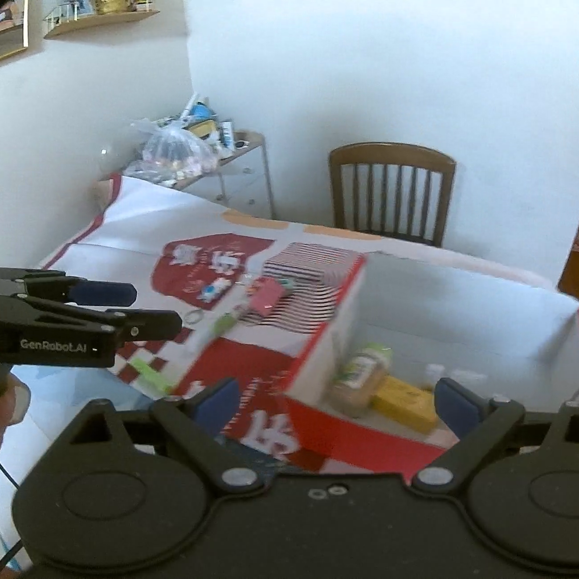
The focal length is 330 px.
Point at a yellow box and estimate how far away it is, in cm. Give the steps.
Position in the image: (398, 401)
Opposite edges: (399, 422), (416, 387)
Span in the image = √((416 − 399)² + (422 − 387)²) = 39 px
Actual span ≈ 4.0 cm
Depth = focal length × actual span ÷ span in the image = 330 × 4.0 ÷ 39 = 33.8 cm
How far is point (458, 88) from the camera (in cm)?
87.2
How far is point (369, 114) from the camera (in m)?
1.040
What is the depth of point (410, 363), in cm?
39.8
